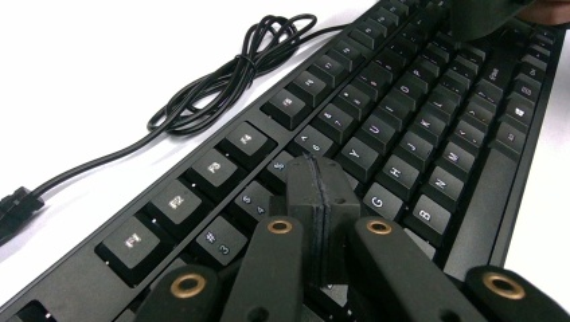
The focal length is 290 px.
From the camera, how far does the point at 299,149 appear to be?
128 millimetres

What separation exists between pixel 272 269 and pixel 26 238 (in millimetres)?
112

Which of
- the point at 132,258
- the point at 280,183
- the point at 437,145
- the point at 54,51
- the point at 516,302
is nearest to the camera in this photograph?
the point at 516,302

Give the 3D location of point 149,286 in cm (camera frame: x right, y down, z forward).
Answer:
(-4.4, 4.1, 9.5)

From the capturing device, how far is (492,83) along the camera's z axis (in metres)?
0.18

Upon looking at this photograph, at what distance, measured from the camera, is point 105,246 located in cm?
9.4

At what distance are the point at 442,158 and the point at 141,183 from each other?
0.457 feet

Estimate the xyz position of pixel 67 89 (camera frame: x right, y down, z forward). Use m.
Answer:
(-0.115, -0.038, 0.153)

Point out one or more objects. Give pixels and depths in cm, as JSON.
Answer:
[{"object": "keys", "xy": [377, 144], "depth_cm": 13.7}]

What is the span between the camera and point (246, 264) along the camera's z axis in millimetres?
57

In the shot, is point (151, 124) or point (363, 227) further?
point (151, 124)

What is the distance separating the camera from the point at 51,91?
15.1 cm

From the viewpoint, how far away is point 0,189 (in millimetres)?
120

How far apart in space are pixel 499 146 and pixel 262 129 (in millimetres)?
121

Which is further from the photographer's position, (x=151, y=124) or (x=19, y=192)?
(x=151, y=124)

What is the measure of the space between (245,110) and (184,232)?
0.204 feet

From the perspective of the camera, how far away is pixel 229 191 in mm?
114

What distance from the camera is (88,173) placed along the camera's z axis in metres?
0.13
